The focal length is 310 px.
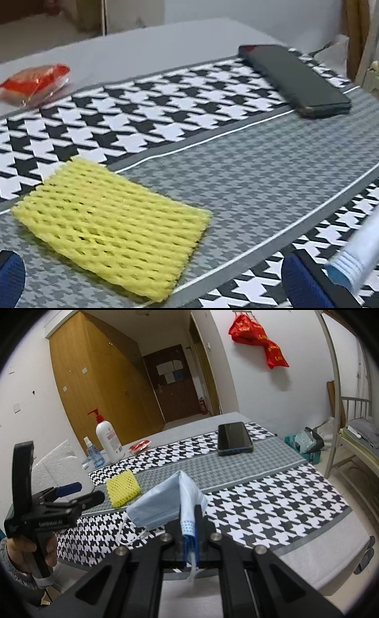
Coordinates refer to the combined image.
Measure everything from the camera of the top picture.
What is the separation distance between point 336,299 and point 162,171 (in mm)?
171

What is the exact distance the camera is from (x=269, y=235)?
19.7 cm

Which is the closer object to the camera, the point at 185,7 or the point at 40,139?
the point at 40,139

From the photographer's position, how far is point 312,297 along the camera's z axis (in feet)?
0.285

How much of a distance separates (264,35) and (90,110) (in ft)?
1.122

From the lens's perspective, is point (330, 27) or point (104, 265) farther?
point (330, 27)

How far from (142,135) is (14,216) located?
0.125 metres

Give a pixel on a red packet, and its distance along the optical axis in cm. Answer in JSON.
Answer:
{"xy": [34, 78], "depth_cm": 29.4}

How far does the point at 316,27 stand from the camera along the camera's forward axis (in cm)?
183.0

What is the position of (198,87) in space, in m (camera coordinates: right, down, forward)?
(0.011, -0.073, 0.337)

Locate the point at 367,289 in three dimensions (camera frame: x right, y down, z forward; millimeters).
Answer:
(119, 85, 166)

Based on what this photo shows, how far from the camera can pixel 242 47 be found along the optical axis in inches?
15.92

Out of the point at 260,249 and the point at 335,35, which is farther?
the point at 335,35

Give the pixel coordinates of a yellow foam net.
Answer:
(112,225)

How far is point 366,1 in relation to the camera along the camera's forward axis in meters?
1.755

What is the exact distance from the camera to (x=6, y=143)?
249 mm

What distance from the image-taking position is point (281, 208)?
0.215 meters

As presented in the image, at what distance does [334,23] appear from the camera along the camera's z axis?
1.902 metres

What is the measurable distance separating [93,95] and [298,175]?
0.700 feet
